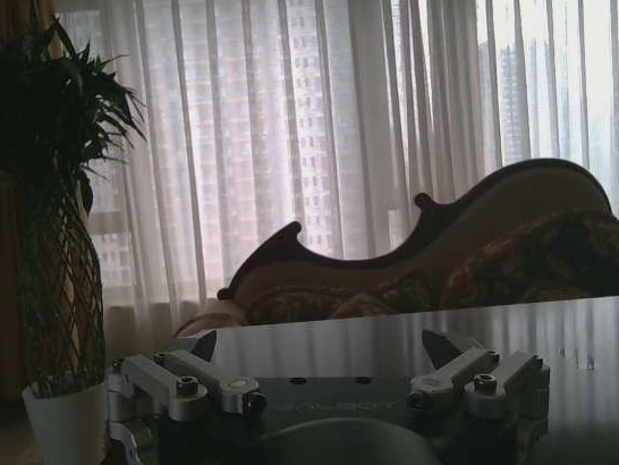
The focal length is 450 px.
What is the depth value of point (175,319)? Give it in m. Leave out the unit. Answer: 2.41
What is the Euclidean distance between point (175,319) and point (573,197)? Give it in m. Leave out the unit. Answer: 1.99
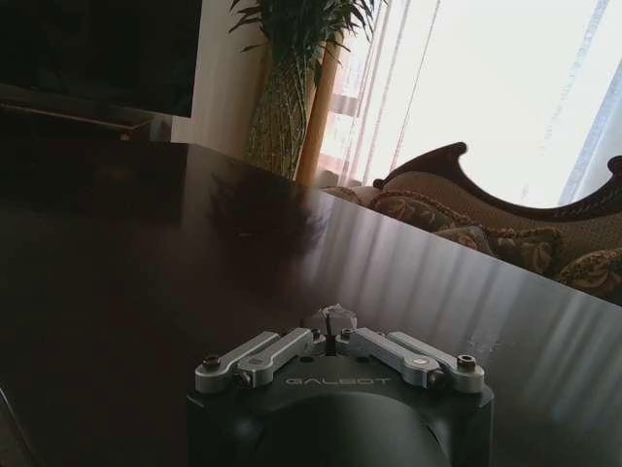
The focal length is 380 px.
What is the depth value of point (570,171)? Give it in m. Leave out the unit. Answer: 1.85
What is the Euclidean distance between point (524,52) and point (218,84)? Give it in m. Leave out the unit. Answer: 1.81
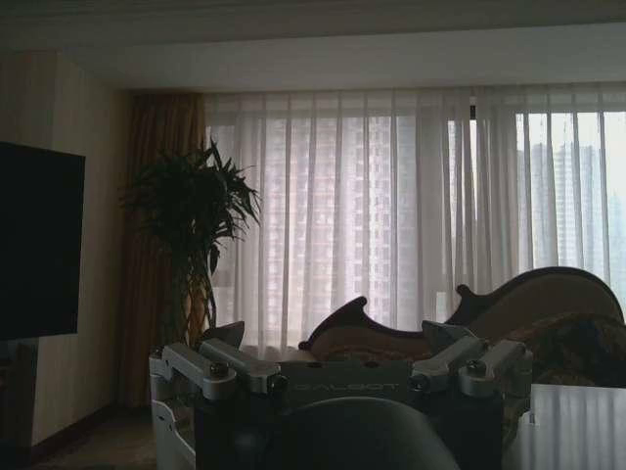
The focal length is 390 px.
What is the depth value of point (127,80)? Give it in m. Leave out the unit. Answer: 2.45
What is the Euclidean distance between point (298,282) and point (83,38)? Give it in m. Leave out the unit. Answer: 1.90
